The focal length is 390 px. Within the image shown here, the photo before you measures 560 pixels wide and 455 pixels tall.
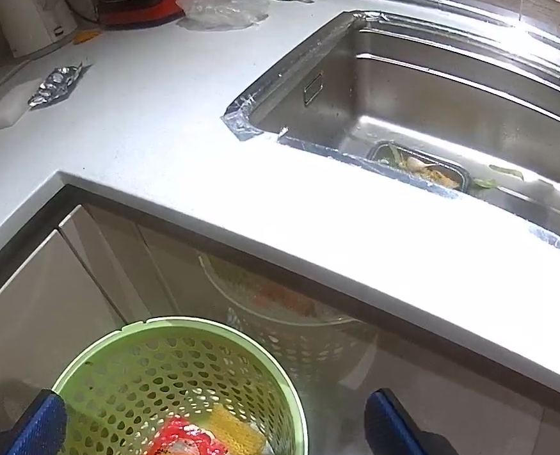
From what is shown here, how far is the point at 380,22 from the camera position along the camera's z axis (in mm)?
550

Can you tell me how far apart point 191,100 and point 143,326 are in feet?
0.78

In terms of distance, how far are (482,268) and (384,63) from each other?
0.47 meters

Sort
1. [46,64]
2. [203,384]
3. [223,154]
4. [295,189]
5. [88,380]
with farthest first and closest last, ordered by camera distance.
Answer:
1. [46,64]
2. [203,384]
3. [88,380]
4. [223,154]
5. [295,189]

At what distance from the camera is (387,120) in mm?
647

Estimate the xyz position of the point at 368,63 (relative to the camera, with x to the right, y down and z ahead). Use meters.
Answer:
(0.151, -0.270, 0.597)

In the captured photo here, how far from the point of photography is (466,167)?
0.58 metres

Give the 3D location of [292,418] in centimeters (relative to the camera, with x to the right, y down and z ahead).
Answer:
(1.4, 16.0, 30.8)

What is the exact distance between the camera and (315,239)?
240 mm

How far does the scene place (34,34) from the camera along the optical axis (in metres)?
0.59

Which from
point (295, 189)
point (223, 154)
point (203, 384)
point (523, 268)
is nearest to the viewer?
point (523, 268)

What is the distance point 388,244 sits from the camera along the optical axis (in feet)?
0.77

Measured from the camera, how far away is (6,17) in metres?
0.55

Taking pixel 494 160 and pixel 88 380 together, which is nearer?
pixel 88 380

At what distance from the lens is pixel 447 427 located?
0.29 metres

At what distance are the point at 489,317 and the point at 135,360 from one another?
0.36 metres

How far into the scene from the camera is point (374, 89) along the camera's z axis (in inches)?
24.59

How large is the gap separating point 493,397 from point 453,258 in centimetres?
10.7

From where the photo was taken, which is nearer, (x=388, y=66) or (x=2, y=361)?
(x=2, y=361)

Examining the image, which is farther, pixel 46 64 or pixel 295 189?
pixel 46 64

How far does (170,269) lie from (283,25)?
0.38m

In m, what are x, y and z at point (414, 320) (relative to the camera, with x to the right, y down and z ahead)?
(0.078, 0.050, 0.212)

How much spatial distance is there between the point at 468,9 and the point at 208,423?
775 mm
